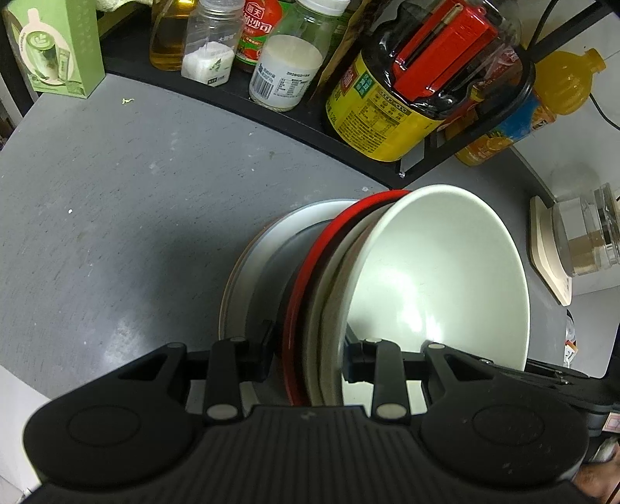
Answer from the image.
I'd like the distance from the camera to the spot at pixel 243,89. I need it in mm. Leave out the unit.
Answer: 247
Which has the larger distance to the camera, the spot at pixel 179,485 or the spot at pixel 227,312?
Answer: spot at pixel 227,312
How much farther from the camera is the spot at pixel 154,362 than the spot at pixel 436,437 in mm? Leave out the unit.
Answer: 34
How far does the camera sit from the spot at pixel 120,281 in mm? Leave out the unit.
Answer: 182
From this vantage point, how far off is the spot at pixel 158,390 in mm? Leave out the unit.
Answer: 63
